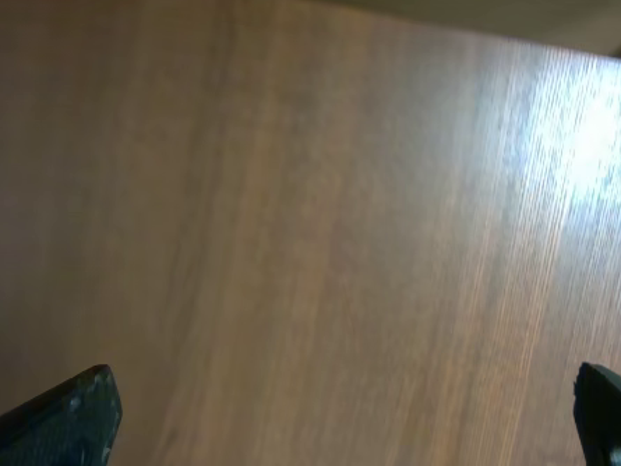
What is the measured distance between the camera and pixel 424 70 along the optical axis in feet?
1.183

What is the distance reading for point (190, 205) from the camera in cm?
38.0

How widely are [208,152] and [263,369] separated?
0.186 metres

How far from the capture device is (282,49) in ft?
1.202

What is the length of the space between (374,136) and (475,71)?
0.318ft

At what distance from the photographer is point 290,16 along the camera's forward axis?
36.4 cm

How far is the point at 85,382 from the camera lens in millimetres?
88

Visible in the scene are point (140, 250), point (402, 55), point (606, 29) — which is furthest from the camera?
point (606, 29)

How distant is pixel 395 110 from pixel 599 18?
0.266 meters

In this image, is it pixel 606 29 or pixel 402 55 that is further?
pixel 606 29

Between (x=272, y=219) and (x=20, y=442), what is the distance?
1.017 feet

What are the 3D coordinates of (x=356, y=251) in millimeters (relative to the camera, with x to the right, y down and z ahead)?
(39, 15, 375)

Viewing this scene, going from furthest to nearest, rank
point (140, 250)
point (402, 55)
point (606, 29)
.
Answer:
1. point (606, 29)
2. point (140, 250)
3. point (402, 55)

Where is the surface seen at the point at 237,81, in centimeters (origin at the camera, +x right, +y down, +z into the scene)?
(-5.9, -12.4, 37.1)

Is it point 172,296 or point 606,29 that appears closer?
point 172,296

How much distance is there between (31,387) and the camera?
400mm

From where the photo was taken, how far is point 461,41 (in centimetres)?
35.7

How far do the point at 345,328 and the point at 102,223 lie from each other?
0.220m

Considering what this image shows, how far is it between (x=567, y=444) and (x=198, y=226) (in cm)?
36.4

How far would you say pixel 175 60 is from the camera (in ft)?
1.222

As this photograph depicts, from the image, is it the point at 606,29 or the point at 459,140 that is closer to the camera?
the point at 459,140

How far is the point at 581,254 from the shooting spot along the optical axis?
14.31 inches

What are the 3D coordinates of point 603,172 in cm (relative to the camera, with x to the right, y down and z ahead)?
(24.2, -5.0, 35.7)
